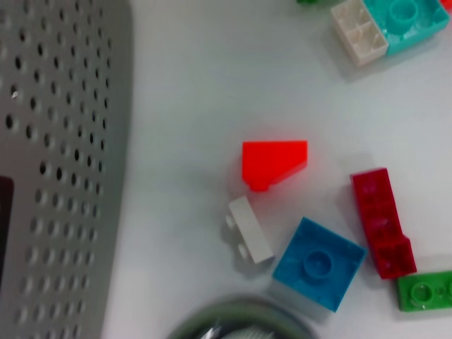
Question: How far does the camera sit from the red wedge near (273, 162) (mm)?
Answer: About 202 mm from the camera.

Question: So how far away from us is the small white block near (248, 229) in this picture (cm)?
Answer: That's 19.9 cm.

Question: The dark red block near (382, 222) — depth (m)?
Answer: About 0.193 m.

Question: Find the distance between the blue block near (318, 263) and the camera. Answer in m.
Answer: Close to 0.195 m.

